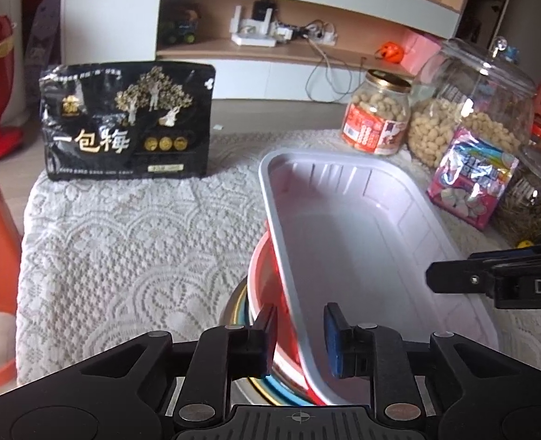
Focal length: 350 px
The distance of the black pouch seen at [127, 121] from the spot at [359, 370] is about 41.2 centimetres.
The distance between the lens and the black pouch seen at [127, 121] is 40.8 centimetres.
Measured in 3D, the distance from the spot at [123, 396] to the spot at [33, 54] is 192.8 centimetres.
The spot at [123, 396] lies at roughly 6.2 centimetres from the camera.
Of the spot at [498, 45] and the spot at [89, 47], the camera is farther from the spot at [89, 47].
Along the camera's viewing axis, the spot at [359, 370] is 9.8 centimetres out.
